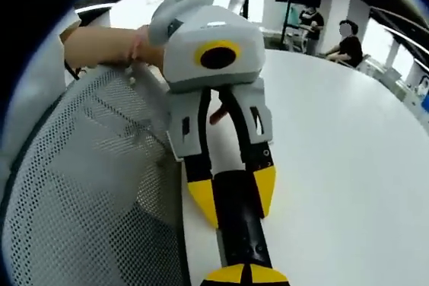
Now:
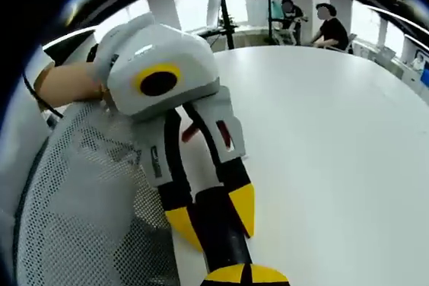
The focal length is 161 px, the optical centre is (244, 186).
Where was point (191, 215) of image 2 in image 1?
[213, 189]
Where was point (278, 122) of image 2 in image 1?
[292, 122]
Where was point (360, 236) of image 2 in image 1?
[359, 231]
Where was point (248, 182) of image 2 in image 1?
[271, 164]
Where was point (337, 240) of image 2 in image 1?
[340, 232]
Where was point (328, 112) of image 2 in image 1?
[336, 121]
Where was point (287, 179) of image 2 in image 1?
[299, 173]
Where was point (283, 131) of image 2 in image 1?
[297, 131]
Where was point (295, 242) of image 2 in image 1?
[305, 228]
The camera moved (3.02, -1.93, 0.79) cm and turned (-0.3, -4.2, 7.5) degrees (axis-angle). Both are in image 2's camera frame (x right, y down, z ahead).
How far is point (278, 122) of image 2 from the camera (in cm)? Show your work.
In image 1: (292, 122)
Lens distortion: too large to triangulate
Estimated depth ≈ 22.2 cm
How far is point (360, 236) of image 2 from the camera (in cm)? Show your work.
In image 1: (359, 231)
Lens distortion: too large to triangulate
Estimated depth ≈ 13.2 cm
